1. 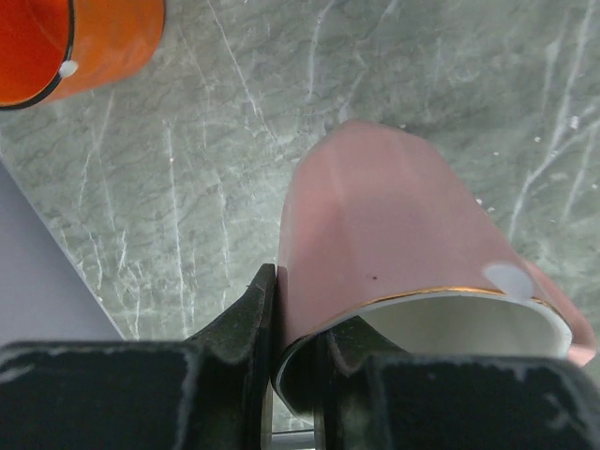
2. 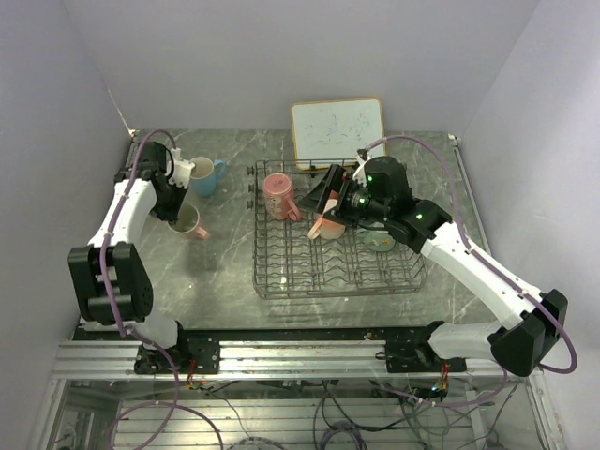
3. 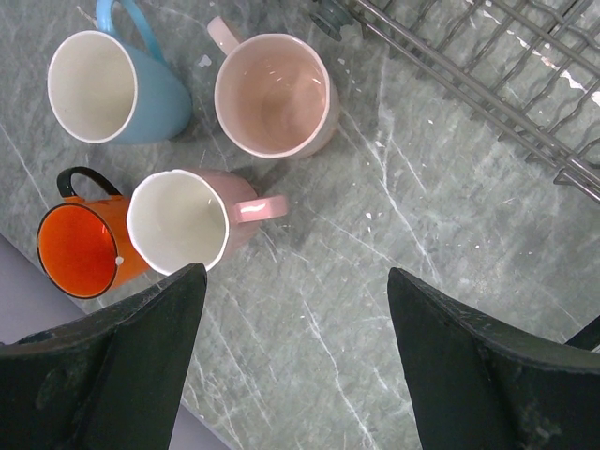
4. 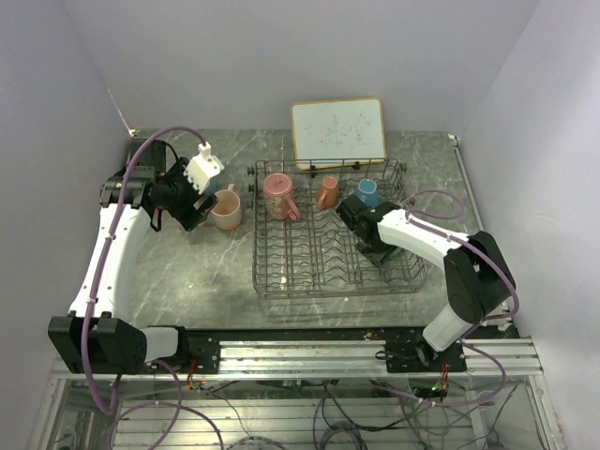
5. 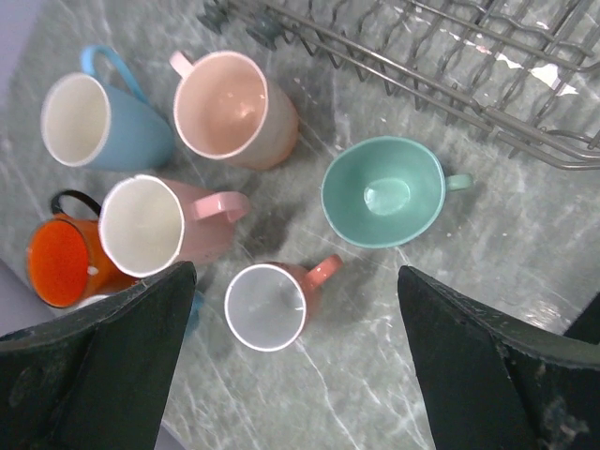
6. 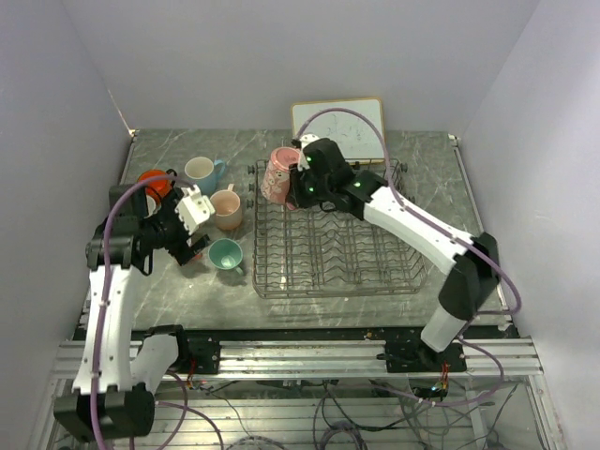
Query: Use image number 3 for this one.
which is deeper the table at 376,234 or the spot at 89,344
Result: the table at 376,234
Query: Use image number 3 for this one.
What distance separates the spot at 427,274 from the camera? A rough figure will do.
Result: about 349 mm
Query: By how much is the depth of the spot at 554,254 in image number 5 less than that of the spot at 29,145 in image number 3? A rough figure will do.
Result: 126 mm
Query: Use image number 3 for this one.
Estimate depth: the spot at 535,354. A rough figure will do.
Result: about 68 mm
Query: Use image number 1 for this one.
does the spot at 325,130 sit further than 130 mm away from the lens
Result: yes
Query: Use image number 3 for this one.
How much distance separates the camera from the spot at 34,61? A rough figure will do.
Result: about 405 mm
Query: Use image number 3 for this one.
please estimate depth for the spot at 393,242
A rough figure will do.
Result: about 351 mm
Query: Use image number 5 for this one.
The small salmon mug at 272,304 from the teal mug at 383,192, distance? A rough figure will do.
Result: about 152 mm
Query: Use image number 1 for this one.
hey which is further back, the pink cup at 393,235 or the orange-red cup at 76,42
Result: the orange-red cup
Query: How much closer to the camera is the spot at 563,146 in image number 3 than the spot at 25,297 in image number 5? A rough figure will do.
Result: 217 mm
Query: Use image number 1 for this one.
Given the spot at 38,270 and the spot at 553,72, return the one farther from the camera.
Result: the spot at 38,270
